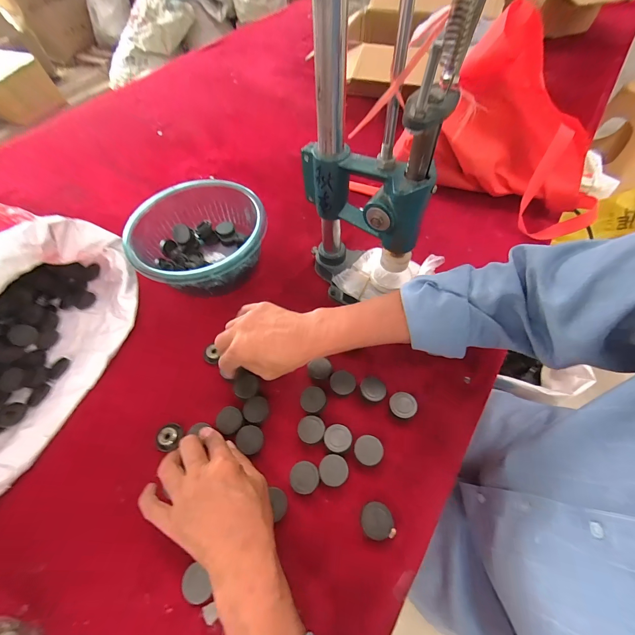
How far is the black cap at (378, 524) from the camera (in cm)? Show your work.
Opposite edges: (377, 501), (377, 541)
Real size: about 4.3 cm
Size in pixels = 541 - 501 = 40 px
Focal length: about 300 px
Distance from the camera = focal length * real size / size in pixels = 300 * 4.3 / 40 = 32.2 cm
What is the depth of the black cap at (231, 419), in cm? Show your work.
Opposite edges: (229, 406), (229, 436)
Real size: about 3.8 cm
Size in pixels = 436 - 406 = 30 px
Distance from the camera = focal length * real size / size in pixels = 300 * 3.8 / 30 = 38.0 cm
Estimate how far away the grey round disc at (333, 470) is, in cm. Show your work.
Opposite edges: (333, 454), (333, 487)
Real size: about 3.9 cm
Size in pixels = 487 - 454 = 33 px
Distance from the camera = focal length * real size / size in pixels = 300 * 3.9 / 33 = 35.5 cm
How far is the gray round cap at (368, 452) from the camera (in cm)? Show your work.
Opposite edges: (368, 435), (368, 466)
Real size: about 3.7 cm
Size in pixels = 466 - 435 = 31 px
Distance from the camera = focal length * real size / size in pixels = 300 * 3.7 / 31 = 35.8 cm
